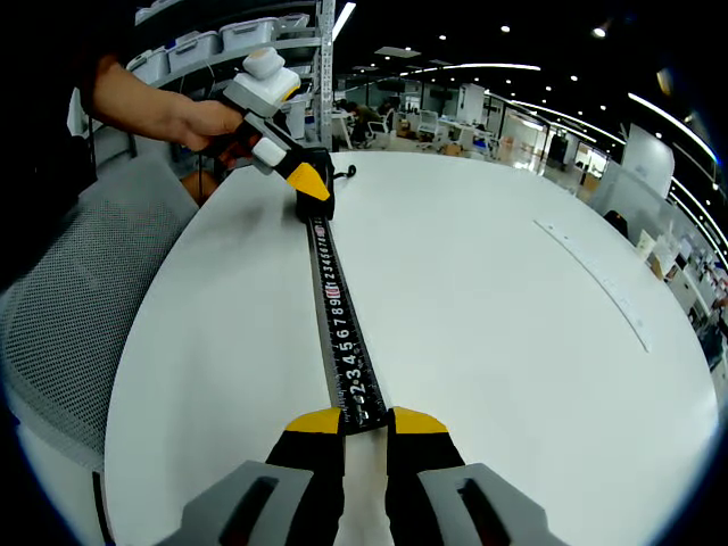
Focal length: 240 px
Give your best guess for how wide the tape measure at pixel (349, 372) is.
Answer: 2.6cm
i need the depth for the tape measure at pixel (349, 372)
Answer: 12.8cm
